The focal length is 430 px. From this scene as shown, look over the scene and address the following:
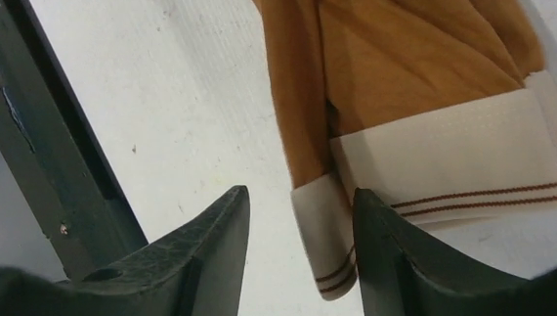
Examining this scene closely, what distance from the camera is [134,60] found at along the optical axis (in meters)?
0.258

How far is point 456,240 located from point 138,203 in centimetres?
22.1

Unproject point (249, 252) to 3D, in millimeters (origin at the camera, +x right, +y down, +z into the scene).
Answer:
(-17, 56, 256)

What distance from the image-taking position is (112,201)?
339 mm

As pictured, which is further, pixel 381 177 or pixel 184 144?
pixel 184 144

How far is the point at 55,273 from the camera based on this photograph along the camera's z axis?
17.71 inches

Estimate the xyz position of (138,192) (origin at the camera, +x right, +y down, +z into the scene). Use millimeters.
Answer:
(-97, 24, 304)

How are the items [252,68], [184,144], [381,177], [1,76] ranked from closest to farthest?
[381,177], [252,68], [184,144], [1,76]

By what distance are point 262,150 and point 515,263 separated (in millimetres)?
126

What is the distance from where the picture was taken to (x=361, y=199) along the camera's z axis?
12.8 cm

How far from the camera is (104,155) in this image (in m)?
0.323

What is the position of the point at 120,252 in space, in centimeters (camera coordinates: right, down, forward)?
(-12.7, 7.6, 35.4)

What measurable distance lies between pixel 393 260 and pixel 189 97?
18.0 cm

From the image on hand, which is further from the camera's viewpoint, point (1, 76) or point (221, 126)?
point (1, 76)

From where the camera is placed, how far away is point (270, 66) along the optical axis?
0.145m

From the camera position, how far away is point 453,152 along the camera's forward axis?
0.119m

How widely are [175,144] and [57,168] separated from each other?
0.530ft

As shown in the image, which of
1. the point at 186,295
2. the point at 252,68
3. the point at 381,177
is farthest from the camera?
the point at 252,68

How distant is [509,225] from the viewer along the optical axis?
15.8 centimetres

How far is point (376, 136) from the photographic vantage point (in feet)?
0.432

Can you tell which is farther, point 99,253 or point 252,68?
point 99,253

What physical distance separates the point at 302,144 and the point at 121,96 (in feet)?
0.589

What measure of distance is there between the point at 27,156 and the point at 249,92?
0.895ft
